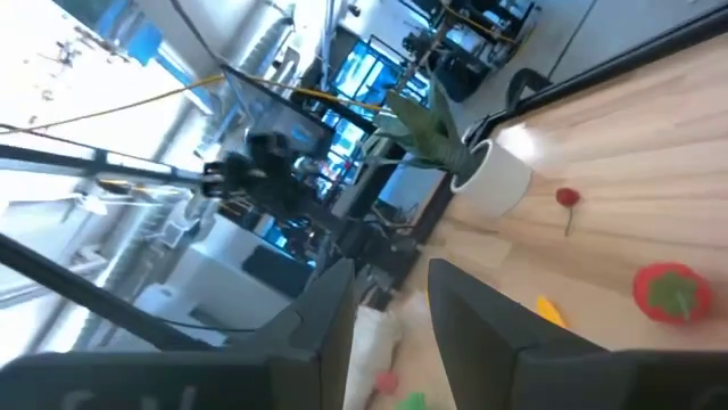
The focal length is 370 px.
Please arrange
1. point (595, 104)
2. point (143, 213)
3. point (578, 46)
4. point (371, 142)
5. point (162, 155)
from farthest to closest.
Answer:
point (143, 213)
point (162, 155)
point (578, 46)
point (371, 142)
point (595, 104)

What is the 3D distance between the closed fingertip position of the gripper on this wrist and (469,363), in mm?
37

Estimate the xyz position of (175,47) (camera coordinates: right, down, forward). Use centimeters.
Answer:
(-184.9, -160.9, 364.5)

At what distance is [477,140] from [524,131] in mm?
165

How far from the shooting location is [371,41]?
488.1 cm

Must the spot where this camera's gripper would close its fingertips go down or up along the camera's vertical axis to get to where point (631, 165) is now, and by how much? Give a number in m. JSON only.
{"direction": "up", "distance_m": 0.061}

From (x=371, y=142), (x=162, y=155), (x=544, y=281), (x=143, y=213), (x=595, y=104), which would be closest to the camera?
(x=544, y=281)

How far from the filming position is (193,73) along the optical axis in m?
4.015

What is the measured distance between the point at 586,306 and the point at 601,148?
0.667 ft

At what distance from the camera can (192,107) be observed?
13.726 feet

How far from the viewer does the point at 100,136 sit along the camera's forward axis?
10.680 ft

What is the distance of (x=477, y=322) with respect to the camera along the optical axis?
7.2 centimetres

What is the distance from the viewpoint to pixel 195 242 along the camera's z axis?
4810 mm

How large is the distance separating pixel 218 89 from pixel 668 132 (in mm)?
4733

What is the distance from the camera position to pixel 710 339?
0.727 feet

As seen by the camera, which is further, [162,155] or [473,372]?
[162,155]

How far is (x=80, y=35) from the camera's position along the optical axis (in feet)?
8.985

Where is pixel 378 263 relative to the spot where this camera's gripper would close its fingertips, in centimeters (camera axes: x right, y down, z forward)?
(2.6, 9.9, 67.4)

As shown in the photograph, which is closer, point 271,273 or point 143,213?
point 143,213

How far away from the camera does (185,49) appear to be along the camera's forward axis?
3787 mm

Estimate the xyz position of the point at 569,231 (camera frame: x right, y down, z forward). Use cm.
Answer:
(22.3, 2.5, 39.1)

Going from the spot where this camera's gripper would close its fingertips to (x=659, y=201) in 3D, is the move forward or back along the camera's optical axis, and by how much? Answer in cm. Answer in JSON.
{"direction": "forward", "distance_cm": 20.0}

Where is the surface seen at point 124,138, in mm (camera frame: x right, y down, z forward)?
(-2265, -671, 3497)

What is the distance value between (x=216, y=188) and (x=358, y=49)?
4.854 metres

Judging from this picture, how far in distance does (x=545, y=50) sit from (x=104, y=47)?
374.9cm

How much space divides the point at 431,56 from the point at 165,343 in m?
4.731

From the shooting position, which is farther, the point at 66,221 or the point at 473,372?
the point at 66,221
